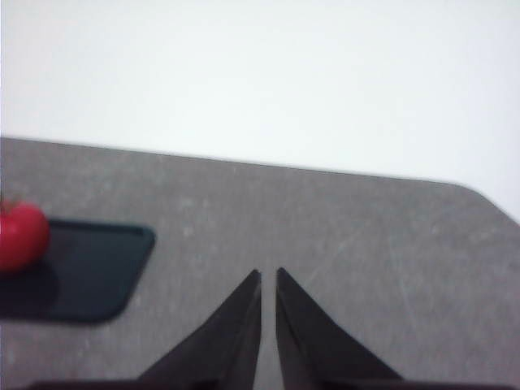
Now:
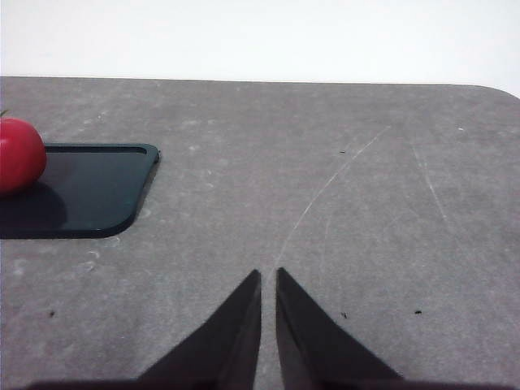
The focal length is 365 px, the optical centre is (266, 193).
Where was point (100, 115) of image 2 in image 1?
[103, 189]
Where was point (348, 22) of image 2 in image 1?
[338, 120]
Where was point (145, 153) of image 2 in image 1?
[141, 235]
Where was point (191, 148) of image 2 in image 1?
[185, 231]
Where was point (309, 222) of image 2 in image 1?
hidden
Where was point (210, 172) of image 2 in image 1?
[200, 259]
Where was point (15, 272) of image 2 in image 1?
[9, 359]
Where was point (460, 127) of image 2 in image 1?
[434, 228]
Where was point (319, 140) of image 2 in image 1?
[305, 232]
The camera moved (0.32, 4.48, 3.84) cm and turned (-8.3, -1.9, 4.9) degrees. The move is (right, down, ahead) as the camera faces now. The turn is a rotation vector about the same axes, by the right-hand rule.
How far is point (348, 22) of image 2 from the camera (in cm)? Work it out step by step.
In image 1: (338, 120)
Lens distortion: small
Corrected for the turn = (338, 120) rotated by (8.3, 1.9, -4.9) degrees = (345, 55)
Disparity in y = 55 − 22 = 33 px
Pixels from centre = 55 − 193 = -138 px
Depth = (focal length × move down − pixels from centre × move ahead) / disparity = (365 × 4.48 − (-138) × 3.84) / 33 = (1635.2 − (-529.92)) / 33 = 2165.12 / 33 = 65.6 cm
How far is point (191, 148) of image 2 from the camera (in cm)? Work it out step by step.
In image 1: (185, 231)
Lens distortion: small
Corrected for the turn = (185, 231) rotated by (8.3, 1.9, -4.9) degrees = (199, 184)
Disparity in y = 184 − 148 = 36 px
Pixels from centre = 184 − 193 = -9 px
Depth = (focal length × move down − pixels from centre × move ahead) / disparity = (365 × 4.48 − (-9) × 3.84) / 36 = (1635.2 − (-34.56)) / 36 = 1669.76 / 36 = 46.4 cm
